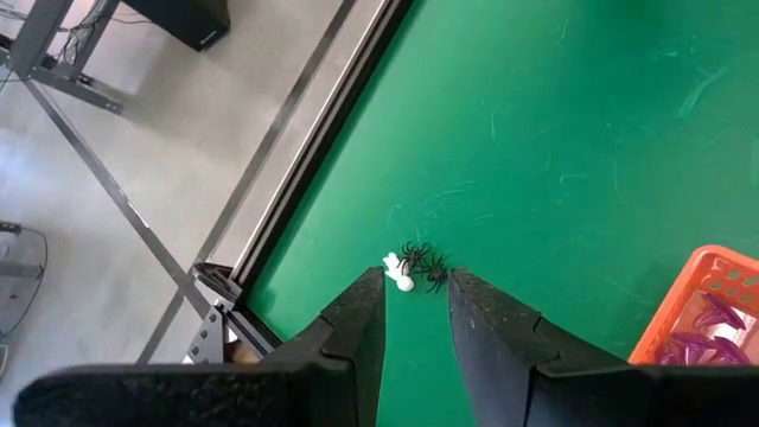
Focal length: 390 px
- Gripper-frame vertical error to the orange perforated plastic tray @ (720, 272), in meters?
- It's 0.042 meters down.
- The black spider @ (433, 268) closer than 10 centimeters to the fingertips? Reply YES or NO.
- NO
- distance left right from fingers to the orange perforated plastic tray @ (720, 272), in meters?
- It's 0.171 meters to the right.
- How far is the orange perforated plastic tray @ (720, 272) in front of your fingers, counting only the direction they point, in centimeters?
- 8.6 centimeters or so.
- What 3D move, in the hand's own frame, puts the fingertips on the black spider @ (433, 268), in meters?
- It's 0.031 meters to the right, 0.095 meters down and 0.191 meters forward in the gripper's frame.
